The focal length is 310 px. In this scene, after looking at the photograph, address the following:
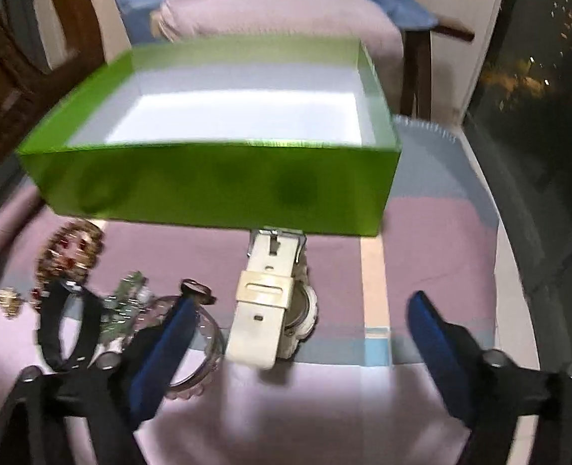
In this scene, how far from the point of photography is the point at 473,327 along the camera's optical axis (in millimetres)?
155

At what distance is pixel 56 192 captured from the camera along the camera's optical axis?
197mm

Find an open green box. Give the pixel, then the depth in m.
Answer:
(208,185), 0.178 m

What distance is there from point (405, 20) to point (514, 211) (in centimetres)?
62.8

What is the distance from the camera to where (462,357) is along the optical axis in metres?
0.070

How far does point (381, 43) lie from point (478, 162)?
0.861 meters

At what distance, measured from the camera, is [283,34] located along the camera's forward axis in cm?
27.7

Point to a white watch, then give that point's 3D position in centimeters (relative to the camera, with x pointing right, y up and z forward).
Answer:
[275,305], at (-0.4, -2.8, 11.6)

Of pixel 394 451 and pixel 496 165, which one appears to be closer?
pixel 394 451

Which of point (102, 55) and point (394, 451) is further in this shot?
point (102, 55)

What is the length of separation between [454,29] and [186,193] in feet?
2.814

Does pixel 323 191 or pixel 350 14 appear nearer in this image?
pixel 323 191

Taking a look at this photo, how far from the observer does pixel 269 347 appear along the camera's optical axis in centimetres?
10.8

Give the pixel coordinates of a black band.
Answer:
(67, 325)

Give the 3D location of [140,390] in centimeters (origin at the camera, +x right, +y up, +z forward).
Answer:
(-3.9, -4.2, 6.7)

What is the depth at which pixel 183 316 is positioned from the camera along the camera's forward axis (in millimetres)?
100

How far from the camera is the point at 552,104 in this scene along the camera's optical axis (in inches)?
21.52

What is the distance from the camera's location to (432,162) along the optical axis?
0.244 m

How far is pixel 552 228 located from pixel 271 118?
0.749m

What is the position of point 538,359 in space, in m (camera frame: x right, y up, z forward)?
(0.602, -0.322, 0.511)
